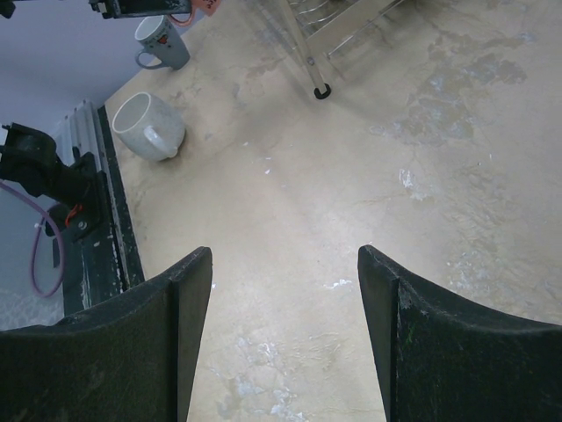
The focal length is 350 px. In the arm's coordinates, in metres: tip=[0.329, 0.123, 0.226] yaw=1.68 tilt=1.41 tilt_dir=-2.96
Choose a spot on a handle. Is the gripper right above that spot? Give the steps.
Handle: pixel (170, 151)
Where the gripper would land: (386, 333)
Gap right in the image ≈ -0.273 m
Gap up in the image ≈ 0.276 m
Image right, in the arm's axes = (cos(yaw), sin(yaw)) = (cos(1.68), sin(1.68)) = (-0.109, 0.994)
Image up, in the arm's axes = (-sin(yaw), cos(yaw)) = (-0.994, -0.109)
Move = gap right · image right + gap up · image up = -0.273 · (-0.109, 0.994) + 0.276 · (-0.994, -0.109) = (-0.245, -0.301) m
New position = tip + move = (0.329, 0.123) + (-0.245, -0.301) = (0.084, -0.178) m
Length of the move = √((-0.245)² + (-0.301)²) = 0.388 m
Lined up (within 0.02 m)? 0.388 ≥ 0.02, so no
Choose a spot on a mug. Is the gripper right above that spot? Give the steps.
Mug: pixel (147, 123)
Where the gripper would land: (386, 333)
Gap right in the image ≈ -0.288 m
Gap up in the image ≈ 0.305 m
Image right, in the arm's axes = (cos(yaw), sin(yaw)) = (cos(1.68), sin(1.68)) = (-0.109, 0.994)
Image up, in the arm's axes = (-sin(yaw), cos(yaw)) = (-0.994, -0.109)
Move = gap right · image right + gap up · image up = -0.288 · (-0.109, 0.994) + 0.305 · (-0.994, -0.109) = (-0.272, -0.320) m
New position = tip + move = (0.329, 0.123) + (-0.272, -0.320) = (0.057, -0.197) m
Length of the move = √((-0.272)² + (-0.320)²) = 0.420 m
Lined up (within 0.02 m)? 0.420 ≥ 0.02, so no
